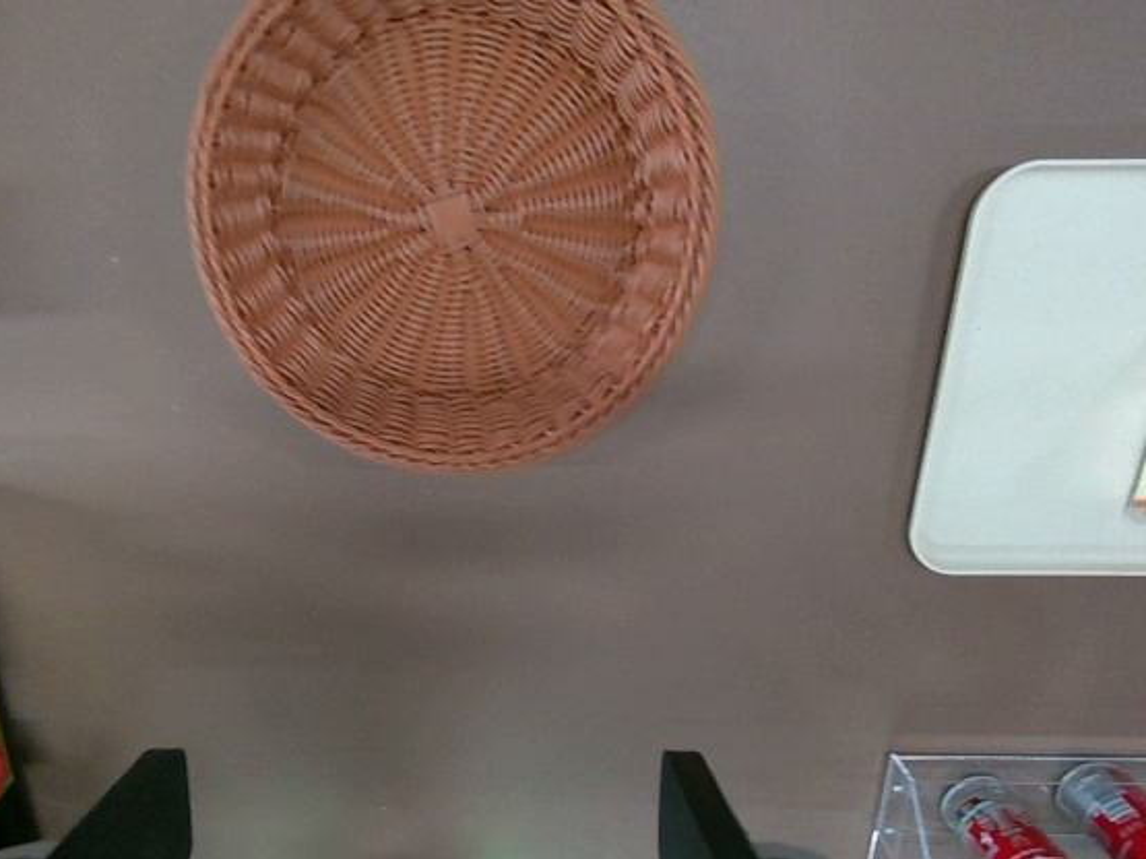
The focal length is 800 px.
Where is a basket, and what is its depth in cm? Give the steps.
Location: (455, 197)
Edges: (193, 236), (715, 236)
Size in pixels = 715 - 193 = 522 px
Actual size ≈ 29.2 cm
Distance = focal length × actual size / size in pixels = 800 × 29.2 / 522 = 44.8 cm
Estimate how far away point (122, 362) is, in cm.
53.1
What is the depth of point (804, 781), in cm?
63.2
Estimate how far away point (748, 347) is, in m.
0.515
